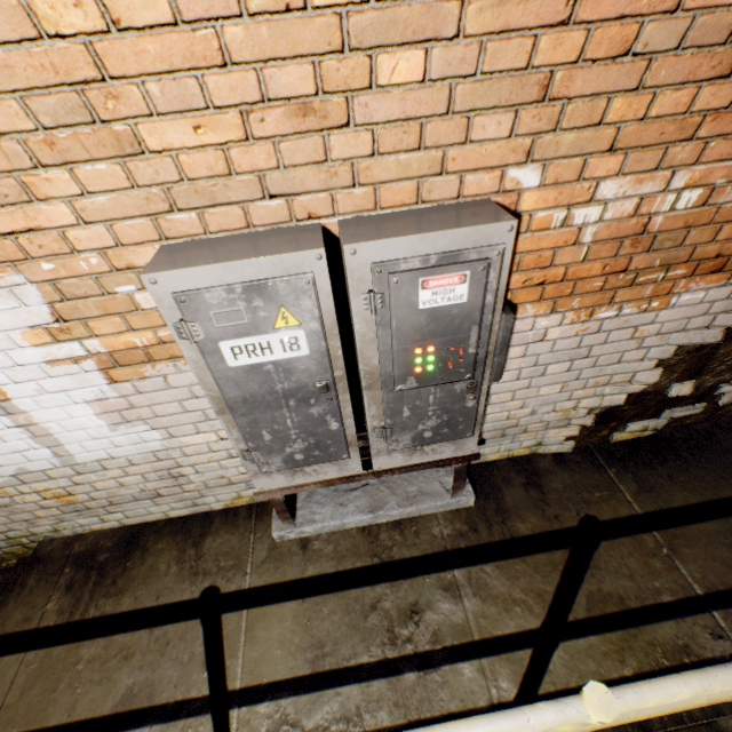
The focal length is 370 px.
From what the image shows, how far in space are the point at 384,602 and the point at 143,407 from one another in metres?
1.71

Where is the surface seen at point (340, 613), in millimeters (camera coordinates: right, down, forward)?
(-146, 1406, 2078)

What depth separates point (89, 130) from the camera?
1.04 metres

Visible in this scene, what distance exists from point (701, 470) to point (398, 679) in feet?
7.91

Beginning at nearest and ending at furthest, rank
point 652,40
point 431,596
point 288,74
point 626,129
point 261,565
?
point 288,74, point 652,40, point 626,129, point 431,596, point 261,565

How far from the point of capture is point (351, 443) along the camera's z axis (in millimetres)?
1851

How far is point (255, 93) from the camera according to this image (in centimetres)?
103

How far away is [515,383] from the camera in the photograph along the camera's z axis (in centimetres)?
220

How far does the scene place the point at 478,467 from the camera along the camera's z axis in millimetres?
2693

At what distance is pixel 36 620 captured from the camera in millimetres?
2191

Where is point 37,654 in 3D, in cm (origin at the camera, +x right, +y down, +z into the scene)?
(-185, 162, 206)

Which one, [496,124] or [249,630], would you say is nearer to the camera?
[496,124]

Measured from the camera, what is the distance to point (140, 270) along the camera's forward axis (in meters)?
1.39

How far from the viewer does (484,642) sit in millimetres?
1923

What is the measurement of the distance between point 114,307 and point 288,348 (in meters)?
0.75

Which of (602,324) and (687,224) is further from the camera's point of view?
(602,324)

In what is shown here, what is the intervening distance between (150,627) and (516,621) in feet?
6.77

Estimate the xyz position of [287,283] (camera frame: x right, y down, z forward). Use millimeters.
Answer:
(-262, -277, 1224)

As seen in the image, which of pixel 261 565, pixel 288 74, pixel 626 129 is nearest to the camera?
pixel 288 74

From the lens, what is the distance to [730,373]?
2.43 m

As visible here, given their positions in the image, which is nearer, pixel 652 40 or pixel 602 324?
pixel 652 40

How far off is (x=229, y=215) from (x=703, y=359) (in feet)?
9.30

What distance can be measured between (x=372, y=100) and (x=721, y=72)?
114 centimetres
